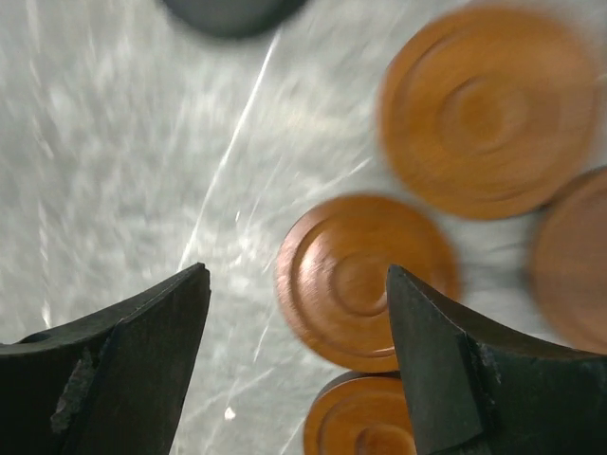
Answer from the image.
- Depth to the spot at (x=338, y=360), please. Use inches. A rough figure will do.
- Approximately 9 inches.
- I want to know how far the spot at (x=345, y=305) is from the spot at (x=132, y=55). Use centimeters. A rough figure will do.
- Approximately 22 centimeters.
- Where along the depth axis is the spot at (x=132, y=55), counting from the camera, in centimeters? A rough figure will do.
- Approximately 25 centimeters.
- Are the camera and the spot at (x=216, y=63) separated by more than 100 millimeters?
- Yes.
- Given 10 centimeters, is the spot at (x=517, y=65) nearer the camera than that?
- No.
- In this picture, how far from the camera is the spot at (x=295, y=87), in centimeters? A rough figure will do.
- Approximately 22 centimeters.
